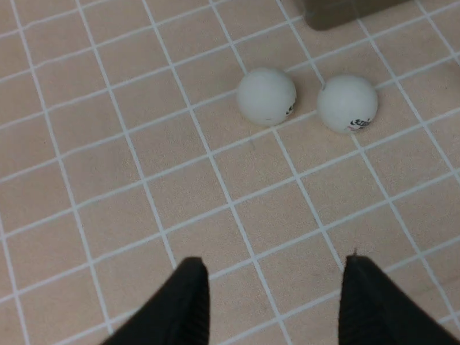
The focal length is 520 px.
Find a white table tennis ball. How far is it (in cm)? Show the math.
Pixel: (346, 98)
Edge pixels: (317, 104), (377, 104)
Span in pixels = 377 − 317 = 60 px
Physical span ≈ 3.9 cm
Distance = focal length × physical span ÷ span in pixels = 520 × 3.9 ÷ 60 = 33.8 cm
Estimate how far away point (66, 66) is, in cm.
38.9
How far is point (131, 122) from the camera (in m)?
0.369
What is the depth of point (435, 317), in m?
0.311
